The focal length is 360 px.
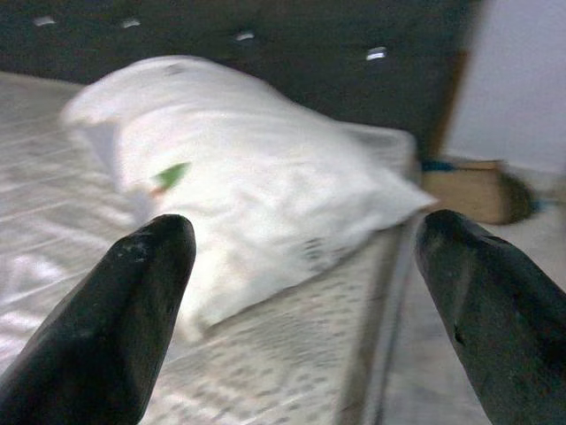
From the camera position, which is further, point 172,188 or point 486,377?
point 172,188

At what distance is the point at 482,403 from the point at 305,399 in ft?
1.17

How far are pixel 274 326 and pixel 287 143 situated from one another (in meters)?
0.23

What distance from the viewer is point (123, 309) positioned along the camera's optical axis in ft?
0.20

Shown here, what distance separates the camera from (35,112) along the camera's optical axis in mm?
889

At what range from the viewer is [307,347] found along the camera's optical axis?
17.05 inches

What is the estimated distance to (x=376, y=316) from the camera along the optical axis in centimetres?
49.4

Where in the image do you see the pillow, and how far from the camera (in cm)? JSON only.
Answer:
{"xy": [257, 196], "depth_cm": 43.6}

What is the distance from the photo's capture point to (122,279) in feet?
0.21

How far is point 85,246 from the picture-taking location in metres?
0.57

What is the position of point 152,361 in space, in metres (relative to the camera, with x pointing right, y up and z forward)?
(-0.027, -0.031, 0.074)

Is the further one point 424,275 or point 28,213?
point 28,213

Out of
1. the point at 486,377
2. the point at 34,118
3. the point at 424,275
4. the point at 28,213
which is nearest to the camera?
the point at 486,377

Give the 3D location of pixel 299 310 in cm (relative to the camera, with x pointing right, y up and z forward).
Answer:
(1.8, -12.7, 47.0)

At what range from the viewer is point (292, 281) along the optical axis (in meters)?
0.46

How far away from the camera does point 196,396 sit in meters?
0.40

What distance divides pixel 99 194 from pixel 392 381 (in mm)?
720
